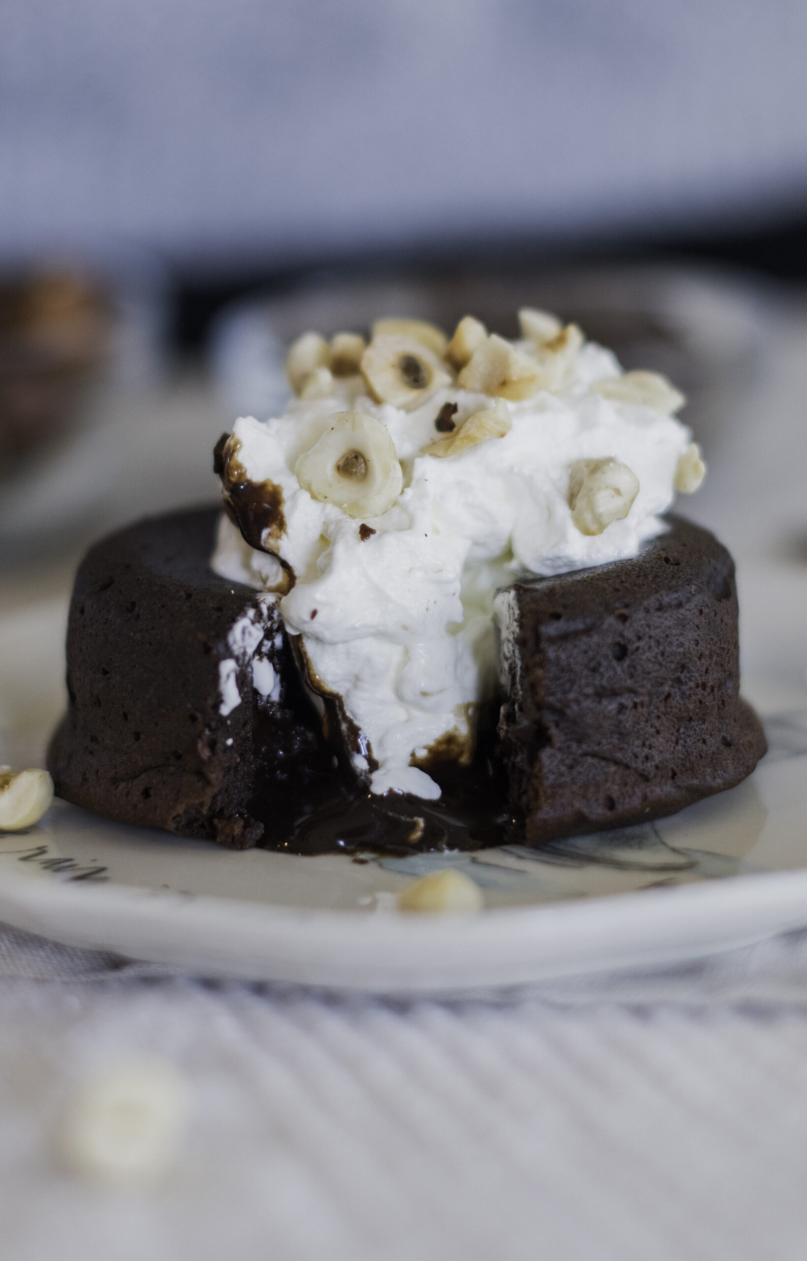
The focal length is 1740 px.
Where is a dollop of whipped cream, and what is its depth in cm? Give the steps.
Pixel: (446, 525)
Edges: (306, 672), (613, 358)
Size in pixels = sqrt((613 - 306)^2 + (672 - 358)^2) = 439 px
True size ≈ 5.0 cm
Depth = focal length * true size / size in pixels = 1740 * 5.0 / 439 = 19.8 cm
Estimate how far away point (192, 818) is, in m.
0.194
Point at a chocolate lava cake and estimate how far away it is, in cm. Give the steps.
Pixel: (270, 750)
Edges: (68, 710), (744, 705)
Size in pixels = sqrt((744 - 68)^2 + (710 - 705)^2) = 676 px
True size ≈ 7.6 cm
Depth = focal length * true size / size in pixels = 1740 * 7.6 / 676 = 19.6 cm
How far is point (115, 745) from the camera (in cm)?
20.0
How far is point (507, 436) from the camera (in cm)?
19.6
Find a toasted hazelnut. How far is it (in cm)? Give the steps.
Pixel: (126, 1124)
Edges: (77, 1173), (177, 1072)
Size in pixels = sqrt((177 - 77)^2 + (1173 - 1072)^2) = 142 px
True size ≈ 1.3 cm
Depth = focal length * true size / size in pixels = 1740 * 1.3 / 142 = 15.9 cm
